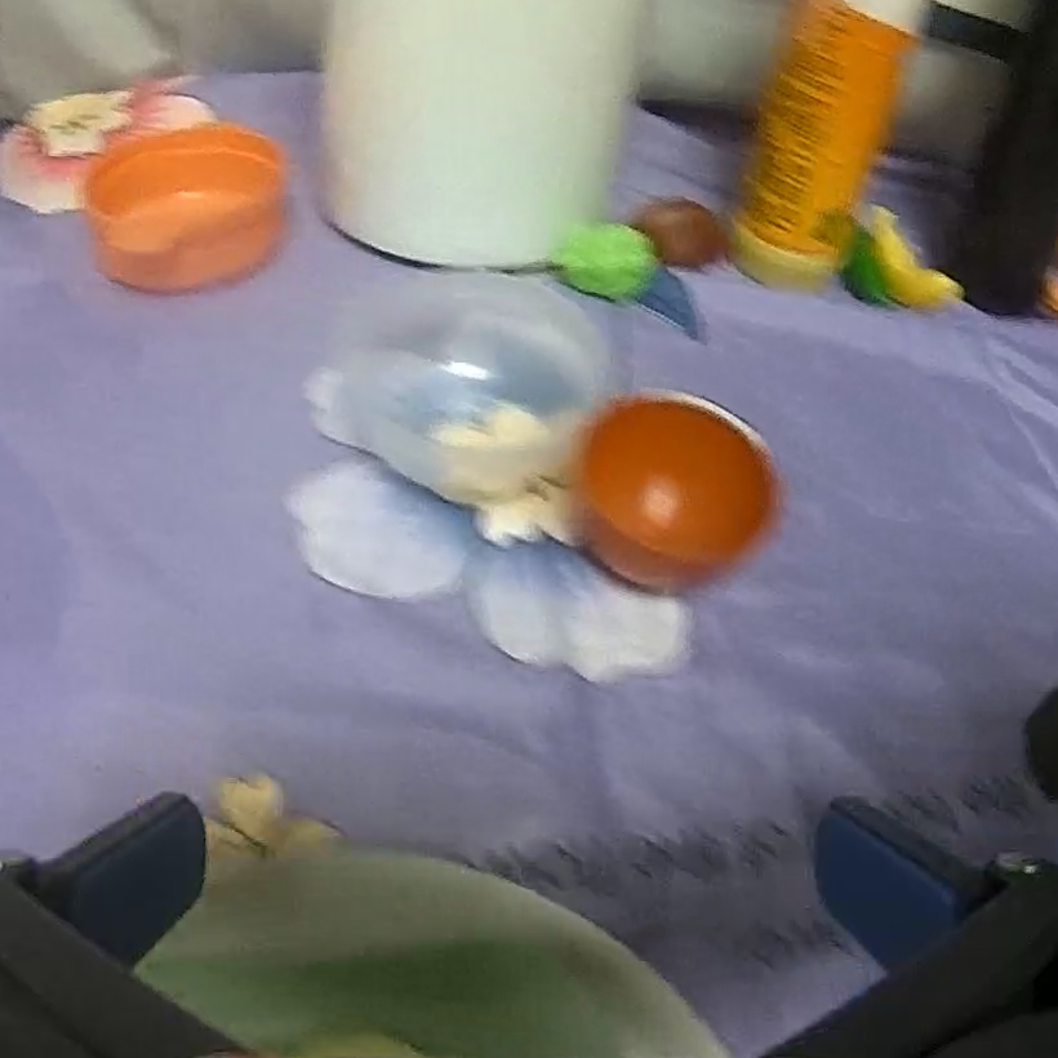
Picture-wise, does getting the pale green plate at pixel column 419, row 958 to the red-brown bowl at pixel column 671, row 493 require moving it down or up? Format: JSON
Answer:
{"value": "up"}
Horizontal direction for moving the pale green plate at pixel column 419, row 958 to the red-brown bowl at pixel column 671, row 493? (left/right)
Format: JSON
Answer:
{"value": "right"}
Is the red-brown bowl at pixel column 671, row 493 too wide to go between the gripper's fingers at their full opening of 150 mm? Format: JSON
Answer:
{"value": false}
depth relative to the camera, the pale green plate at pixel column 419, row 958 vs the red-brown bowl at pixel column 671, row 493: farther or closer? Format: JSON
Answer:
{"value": "closer"}
